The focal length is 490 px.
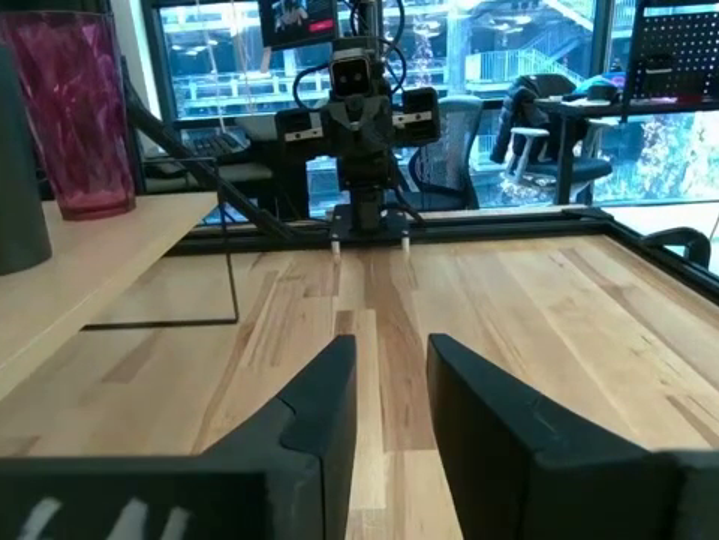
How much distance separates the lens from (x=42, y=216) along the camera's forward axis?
30.8 cm

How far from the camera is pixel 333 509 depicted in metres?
0.069

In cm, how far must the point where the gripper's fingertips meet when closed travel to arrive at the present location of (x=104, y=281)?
22.0

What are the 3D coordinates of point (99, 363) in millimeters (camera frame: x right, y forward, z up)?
(-257, 474, -93)

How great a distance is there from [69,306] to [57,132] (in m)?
0.220

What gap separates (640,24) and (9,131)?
97.53 inches

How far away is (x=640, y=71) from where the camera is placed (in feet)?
7.077

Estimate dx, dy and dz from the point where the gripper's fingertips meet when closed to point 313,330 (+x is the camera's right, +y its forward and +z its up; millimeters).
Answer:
(-57, 407, -45)

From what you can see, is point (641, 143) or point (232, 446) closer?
point (232, 446)

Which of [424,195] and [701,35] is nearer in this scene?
[701,35]

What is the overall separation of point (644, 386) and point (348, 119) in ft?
1.308

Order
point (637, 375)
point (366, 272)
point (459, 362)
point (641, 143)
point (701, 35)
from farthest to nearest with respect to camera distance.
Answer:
point (641, 143)
point (701, 35)
point (366, 272)
point (637, 375)
point (459, 362)

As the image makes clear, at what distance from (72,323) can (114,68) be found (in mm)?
273

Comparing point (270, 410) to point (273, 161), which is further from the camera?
point (273, 161)

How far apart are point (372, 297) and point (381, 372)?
161 mm

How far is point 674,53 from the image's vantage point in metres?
2.113

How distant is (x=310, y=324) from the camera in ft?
1.732

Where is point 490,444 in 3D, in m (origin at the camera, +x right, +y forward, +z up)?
(0.019, 0.071, -0.025)

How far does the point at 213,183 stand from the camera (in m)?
0.747

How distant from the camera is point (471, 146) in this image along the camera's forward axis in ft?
9.802

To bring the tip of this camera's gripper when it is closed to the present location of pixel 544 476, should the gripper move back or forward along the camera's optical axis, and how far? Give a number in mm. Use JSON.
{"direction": "back", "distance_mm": 53}

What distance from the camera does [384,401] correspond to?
0.397 m

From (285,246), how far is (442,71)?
311.5 cm

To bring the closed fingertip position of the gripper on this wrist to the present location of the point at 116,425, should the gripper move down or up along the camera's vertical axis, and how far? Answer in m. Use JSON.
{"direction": "down", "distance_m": 0.105}

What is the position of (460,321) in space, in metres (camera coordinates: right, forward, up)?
(0.107, 0.519, -0.055)

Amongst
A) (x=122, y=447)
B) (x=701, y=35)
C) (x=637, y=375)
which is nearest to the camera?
(x=122, y=447)

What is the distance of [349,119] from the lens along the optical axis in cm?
56.2
